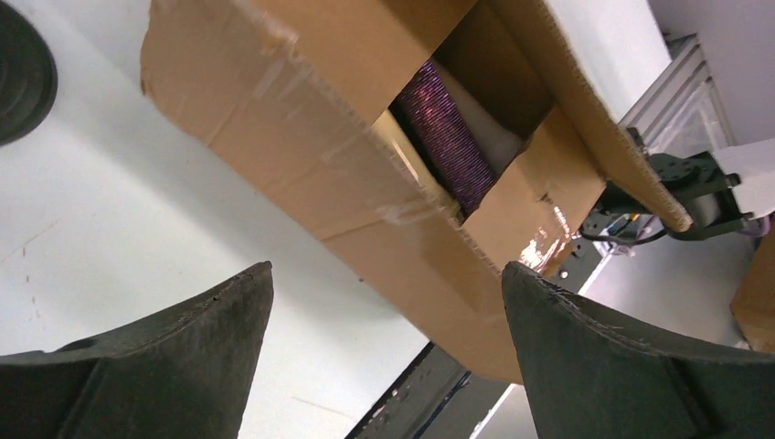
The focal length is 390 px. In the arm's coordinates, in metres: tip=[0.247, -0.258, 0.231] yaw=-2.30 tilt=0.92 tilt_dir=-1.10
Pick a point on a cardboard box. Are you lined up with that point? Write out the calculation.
Cardboard box: at (275, 75)
Going straight down, the gripper lands at: (281, 234)
Offset right in the picture ≈ -0.034 m
Offset up in the picture ≈ 0.081 m
Picture right, in the arm's axes = (cos(yaw), sin(yaw)) = (cos(-2.30), sin(-2.30)) = (-0.666, -0.746)
Picture up, in the arm's axes = (-sin(yaw), cos(yaw)) = (0.746, -0.666)
Move = offset right * picture right + offset up * picture up = -0.034 * (-0.666, -0.746) + 0.081 * (0.746, -0.666) = (0.083, -0.029) m
Goal = tip + move = (0.247, -0.258) + (0.083, -0.029) = (0.330, -0.287) m
Length of the move = sqrt(0.083^2 + (-0.029)^2) = 0.088 m
Lined up (within 0.02 m)? 0.088 >= 0.02, so no
